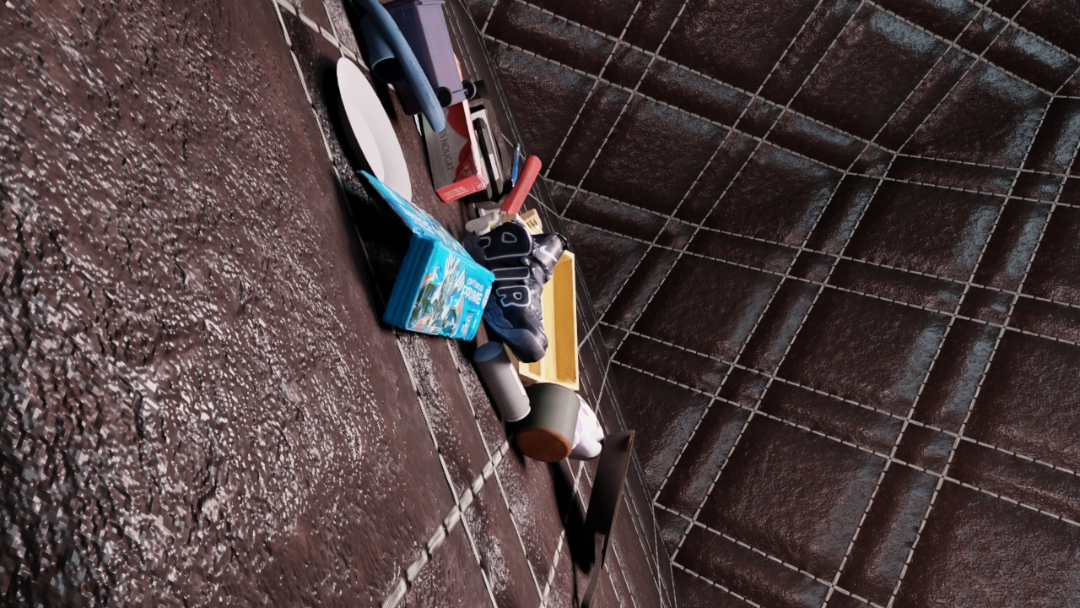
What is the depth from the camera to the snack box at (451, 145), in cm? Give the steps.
Edge pixels: (446, 107), (469, 194)
Physical span across the view ≈ 14.1 cm
Span in pixels = √((469 − 446)² + (194 − 107)²) = 90 px
Focal length ≈ 770 px
Distance = focal length × physical span / span in pixels = 770 × 14.1 / 90 = 120.6 cm
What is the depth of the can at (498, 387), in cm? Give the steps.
Edge pixels: (483, 344), (520, 420)
Physical span across the view ≈ 11.2 cm
Span in pixels = √((520 − 483)² + (420 − 344)²) = 85 px
Distance = focal length × physical span / span in pixels = 770 × 11.2 / 85 = 101.5 cm
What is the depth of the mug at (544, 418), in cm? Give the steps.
Edge pixels: (546, 383), (546, 462)
Physical span across the view ≈ 11.1 cm
Span in pixels = 462 − 383 = 79 px
Distance = focal length × physical span / span in pixels = 770 × 11.1 / 79 = 108.2 cm
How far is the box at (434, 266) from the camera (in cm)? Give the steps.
Edge pixels: (359, 171), (473, 339)
Physical span across the view ≈ 21.9 cm
Span in pixels = √((473 − 359)² + (339 − 171)²) = 203 px
Distance = focal length × physical span / span in pixels = 770 × 21.9 / 203 = 83.1 cm
